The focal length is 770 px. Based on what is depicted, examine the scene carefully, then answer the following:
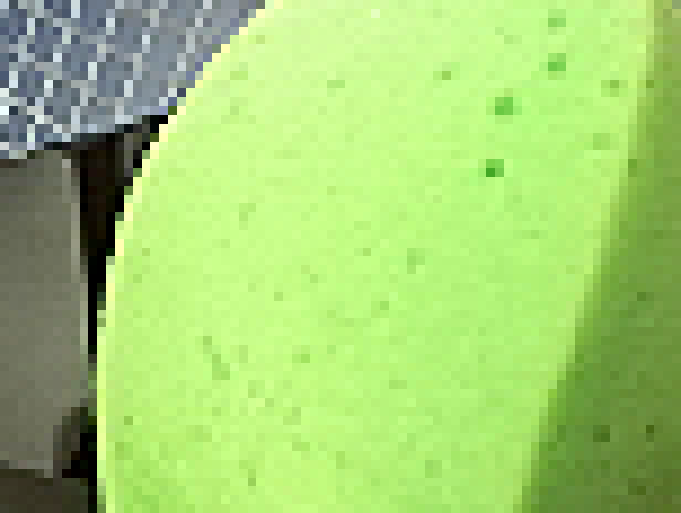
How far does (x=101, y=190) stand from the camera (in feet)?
1.75

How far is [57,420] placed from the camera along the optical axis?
506mm

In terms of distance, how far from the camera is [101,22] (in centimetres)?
83.2

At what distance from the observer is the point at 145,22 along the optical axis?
2.664ft

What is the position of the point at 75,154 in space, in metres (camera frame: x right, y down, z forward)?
(-0.185, -0.071, 0.528)

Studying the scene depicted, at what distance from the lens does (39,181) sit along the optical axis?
1.740 ft

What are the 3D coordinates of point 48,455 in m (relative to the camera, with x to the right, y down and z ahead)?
(-0.201, 0.137, 0.506)

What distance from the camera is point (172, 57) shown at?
2.630 ft

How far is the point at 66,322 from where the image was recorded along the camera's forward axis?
0.51 m

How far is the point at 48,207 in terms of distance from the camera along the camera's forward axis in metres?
0.53

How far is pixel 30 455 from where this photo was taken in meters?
0.51
